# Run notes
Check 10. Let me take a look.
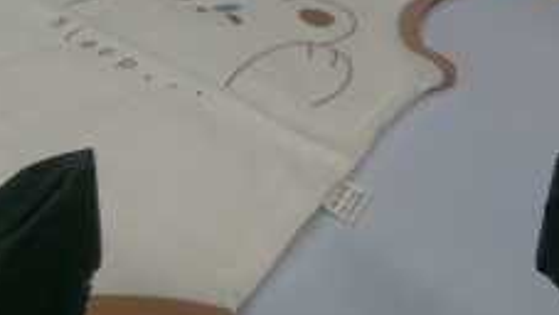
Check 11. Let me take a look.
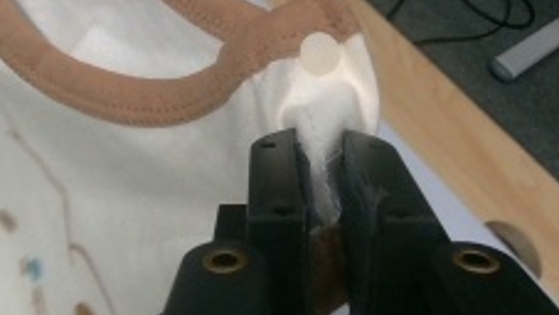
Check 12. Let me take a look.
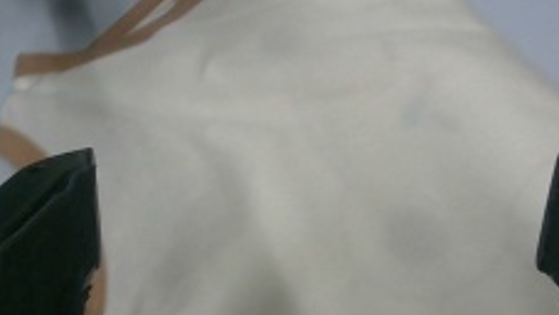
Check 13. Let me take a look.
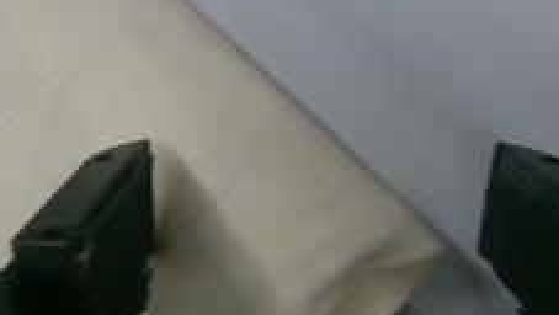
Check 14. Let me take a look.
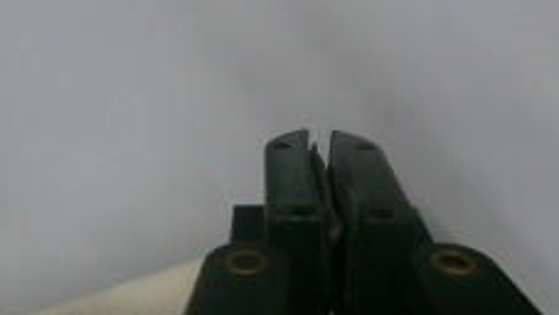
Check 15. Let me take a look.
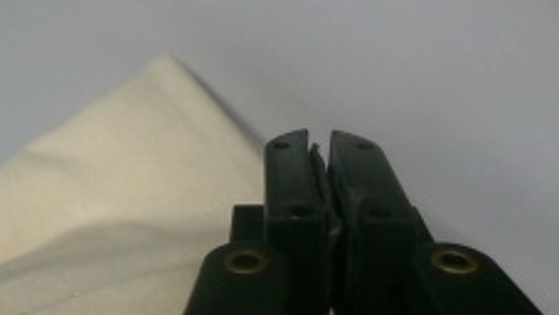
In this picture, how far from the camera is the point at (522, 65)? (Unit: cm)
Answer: Around 19.3 cm.
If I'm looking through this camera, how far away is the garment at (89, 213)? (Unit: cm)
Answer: Maybe 16.3 cm.
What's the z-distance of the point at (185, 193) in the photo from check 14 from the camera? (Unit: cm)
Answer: I'd say 14.4 cm.
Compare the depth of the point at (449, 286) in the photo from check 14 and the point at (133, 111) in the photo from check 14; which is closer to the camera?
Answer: The point at (449, 286) in the photo from check 14, by the look of it.
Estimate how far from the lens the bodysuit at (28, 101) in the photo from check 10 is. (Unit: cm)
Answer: It's roughly 23.2 cm from the lens.
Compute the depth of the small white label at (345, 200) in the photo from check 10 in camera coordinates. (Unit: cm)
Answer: 20.5 cm or so.
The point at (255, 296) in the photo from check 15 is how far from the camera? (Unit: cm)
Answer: It's roughly 6.8 cm from the lens.
